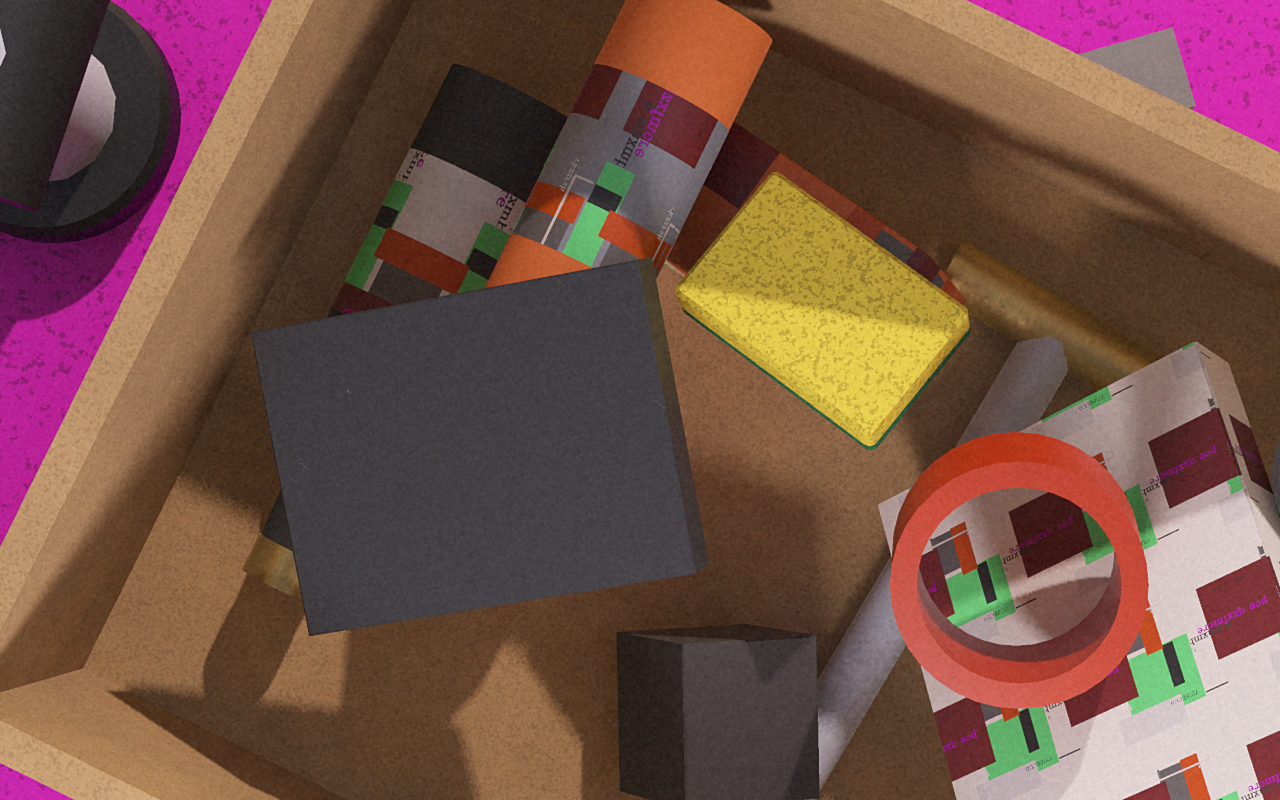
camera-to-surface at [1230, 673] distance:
43.7 in
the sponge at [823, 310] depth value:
44.8 in
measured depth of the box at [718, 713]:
46.8 in
